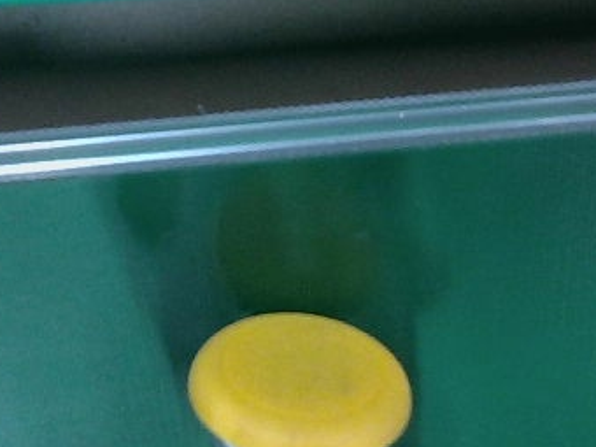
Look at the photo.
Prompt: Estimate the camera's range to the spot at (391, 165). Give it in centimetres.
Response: roughly 14.8 centimetres

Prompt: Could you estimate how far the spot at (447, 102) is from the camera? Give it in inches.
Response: roughly 6.3 inches

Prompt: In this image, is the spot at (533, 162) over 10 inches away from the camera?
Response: no

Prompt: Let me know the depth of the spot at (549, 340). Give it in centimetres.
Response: roughly 16.4 centimetres

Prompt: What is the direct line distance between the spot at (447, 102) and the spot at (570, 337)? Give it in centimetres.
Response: roughly 5.3 centimetres

